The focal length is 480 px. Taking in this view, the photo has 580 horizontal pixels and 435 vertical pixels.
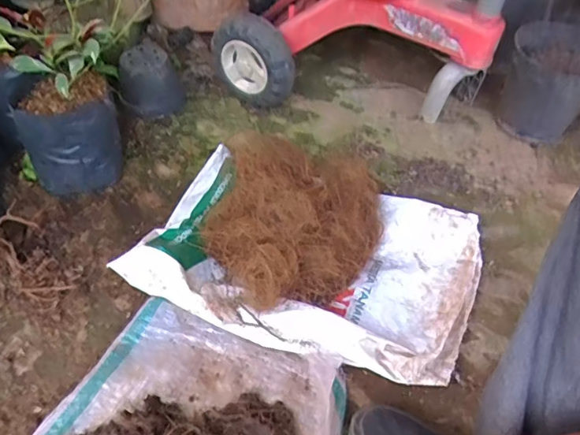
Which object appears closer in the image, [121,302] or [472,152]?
[121,302]

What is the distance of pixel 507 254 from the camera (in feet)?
2.566

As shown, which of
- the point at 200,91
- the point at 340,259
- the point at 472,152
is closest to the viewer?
the point at 340,259

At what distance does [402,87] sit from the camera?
3.415ft

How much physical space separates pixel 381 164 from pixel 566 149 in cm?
39.6

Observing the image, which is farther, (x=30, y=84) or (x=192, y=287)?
(x=30, y=84)

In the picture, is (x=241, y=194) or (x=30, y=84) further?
(x=30, y=84)

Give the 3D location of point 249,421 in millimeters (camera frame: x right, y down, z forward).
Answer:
(-47, 236, 562)

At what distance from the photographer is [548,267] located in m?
0.394

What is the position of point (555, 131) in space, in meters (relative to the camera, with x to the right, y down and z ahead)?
(0.562, -0.181, 1.025)

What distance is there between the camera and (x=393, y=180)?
0.870m

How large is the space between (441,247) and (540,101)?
37.9cm

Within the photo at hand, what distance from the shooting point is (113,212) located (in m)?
0.810

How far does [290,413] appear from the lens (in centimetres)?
59.3

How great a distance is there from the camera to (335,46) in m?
1.149

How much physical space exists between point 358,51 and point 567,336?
889 millimetres

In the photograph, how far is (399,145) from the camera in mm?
928

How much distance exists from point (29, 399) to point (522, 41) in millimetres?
977

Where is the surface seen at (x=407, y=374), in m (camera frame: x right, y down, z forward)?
(0.147, 0.197, 0.606)

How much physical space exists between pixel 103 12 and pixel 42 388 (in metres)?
0.830

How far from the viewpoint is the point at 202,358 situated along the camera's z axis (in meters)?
0.638

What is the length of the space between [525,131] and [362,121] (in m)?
0.324

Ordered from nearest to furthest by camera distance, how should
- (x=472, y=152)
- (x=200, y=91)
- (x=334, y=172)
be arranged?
(x=334, y=172) < (x=472, y=152) < (x=200, y=91)
